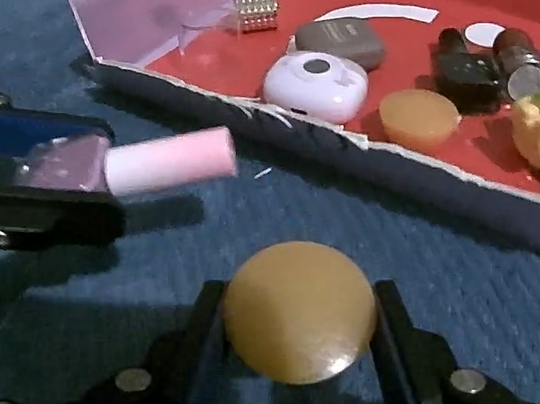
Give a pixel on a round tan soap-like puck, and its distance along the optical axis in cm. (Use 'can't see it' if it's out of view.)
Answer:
column 301, row 322, 10.7 cm
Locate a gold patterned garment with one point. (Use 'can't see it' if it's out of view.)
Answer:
can't see it
